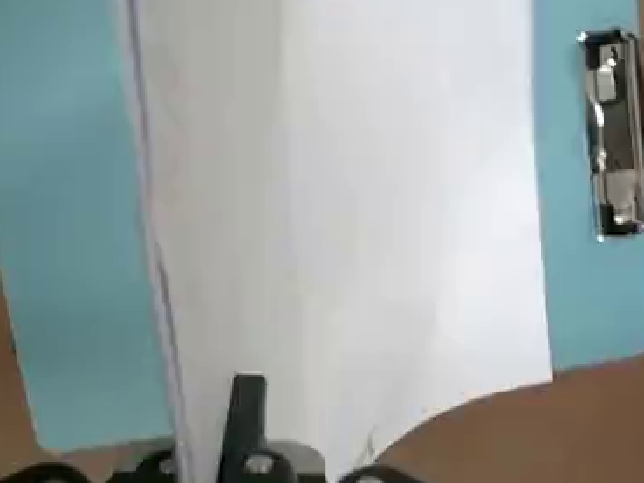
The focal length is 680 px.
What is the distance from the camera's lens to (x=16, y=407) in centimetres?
30.9

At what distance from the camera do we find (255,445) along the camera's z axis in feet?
0.396

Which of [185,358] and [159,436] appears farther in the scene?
[159,436]

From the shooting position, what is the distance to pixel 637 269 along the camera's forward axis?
335mm

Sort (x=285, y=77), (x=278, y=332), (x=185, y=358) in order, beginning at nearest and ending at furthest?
(x=185, y=358) → (x=278, y=332) → (x=285, y=77)

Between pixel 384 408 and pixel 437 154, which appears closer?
pixel 437 154

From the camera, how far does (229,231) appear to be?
0.157 m

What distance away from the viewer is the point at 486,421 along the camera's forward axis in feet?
1.124

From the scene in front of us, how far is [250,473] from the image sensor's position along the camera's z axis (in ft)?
0.360

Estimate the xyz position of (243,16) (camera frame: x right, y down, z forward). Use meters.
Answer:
(-0.029, -0.084, 0.247)

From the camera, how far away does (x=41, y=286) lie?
0.983ft

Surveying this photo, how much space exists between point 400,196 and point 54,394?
0.599 ft

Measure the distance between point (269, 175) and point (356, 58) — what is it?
6.3 cm

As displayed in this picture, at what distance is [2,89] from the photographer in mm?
282

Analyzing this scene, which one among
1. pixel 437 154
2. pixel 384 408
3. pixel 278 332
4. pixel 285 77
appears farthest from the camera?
pixel 384 408

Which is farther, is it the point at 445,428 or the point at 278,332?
the point at 445,428

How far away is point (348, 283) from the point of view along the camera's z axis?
0.305m

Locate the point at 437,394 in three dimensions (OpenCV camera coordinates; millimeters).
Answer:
(54, 72, 331)

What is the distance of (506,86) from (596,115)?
44mm

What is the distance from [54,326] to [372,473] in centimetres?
23.2

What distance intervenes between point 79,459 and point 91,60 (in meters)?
0.185

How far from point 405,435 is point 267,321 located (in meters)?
0.141

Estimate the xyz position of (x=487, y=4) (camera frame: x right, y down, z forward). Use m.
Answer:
(0.074, -0.106, 0.300)
